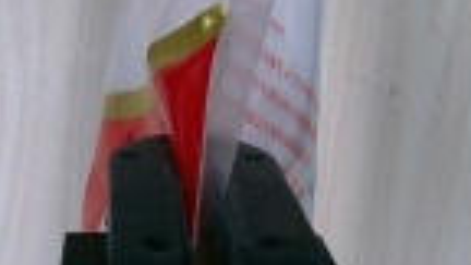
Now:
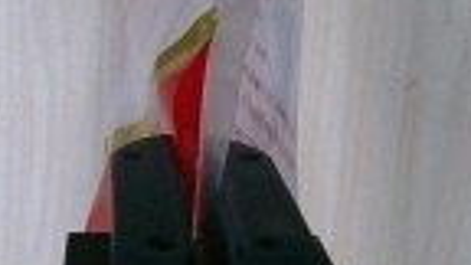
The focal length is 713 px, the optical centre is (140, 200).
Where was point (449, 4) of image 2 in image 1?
[433, 12]
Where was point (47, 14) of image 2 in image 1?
[24, 3]
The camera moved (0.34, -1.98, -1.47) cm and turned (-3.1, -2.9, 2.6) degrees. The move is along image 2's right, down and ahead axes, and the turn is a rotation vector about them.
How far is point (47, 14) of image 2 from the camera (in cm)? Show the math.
In image 1: (24, 3)
Lens distortion: small
With the camera's turn undone = (24, 3) rotated by (3.1, 2.9, -2.6) degrees = (49, -33)
Disparity in y = -33 − 14 = -47 px
Pixels from centre = -33 − 200 = -233 px
Depth = (focal length × move down − pixels from centre × move ahead) ÷ disparity = (713 × (-1.98) − (-233) × (-1.47)) ÷ (-47) = (-1411.74 − 342.51) ÷ (-47) = -1754.25 ÷ (-47) = 37.3 cm
